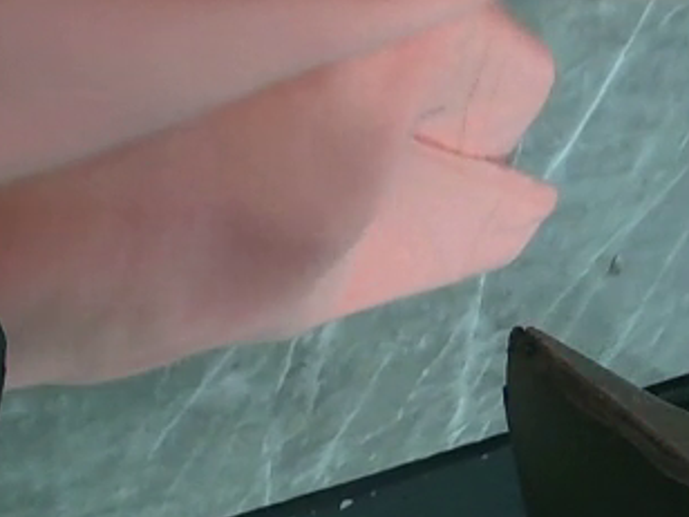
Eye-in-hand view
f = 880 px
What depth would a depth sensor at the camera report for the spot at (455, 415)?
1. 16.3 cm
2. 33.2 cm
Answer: 2. 33.2 cm
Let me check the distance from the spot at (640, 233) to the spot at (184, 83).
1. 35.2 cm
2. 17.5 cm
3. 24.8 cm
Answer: 3. 24.8 cm
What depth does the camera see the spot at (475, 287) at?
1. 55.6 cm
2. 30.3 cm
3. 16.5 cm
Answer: 2. 30.3 cm
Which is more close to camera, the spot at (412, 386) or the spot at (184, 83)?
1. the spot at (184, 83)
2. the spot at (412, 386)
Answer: 1. the spot at (184, 83)
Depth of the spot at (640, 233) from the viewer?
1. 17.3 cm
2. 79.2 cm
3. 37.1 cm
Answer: 3. 37.1 cm
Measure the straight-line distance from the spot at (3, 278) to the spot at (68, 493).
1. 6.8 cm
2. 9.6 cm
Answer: 1. 6.8 cm
